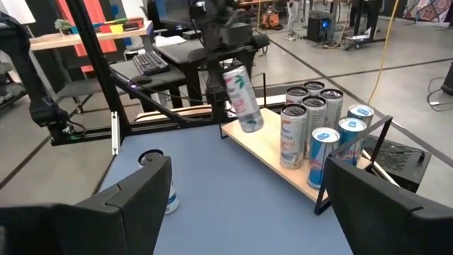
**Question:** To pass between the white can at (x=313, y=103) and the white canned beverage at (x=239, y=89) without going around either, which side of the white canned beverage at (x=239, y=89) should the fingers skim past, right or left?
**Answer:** Right

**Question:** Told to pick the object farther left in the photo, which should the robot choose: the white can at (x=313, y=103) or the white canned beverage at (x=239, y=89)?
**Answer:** The white canned beverage

